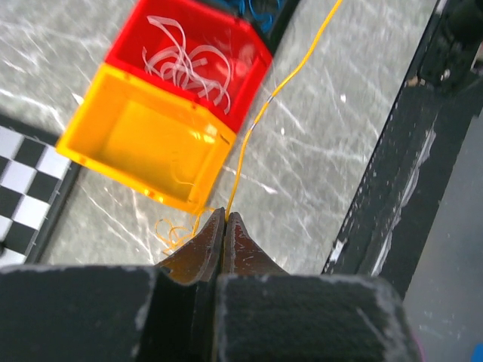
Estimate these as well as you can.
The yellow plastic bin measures 5 inches across.
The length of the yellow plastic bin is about 7 inches.
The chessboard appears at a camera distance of 15 inches.
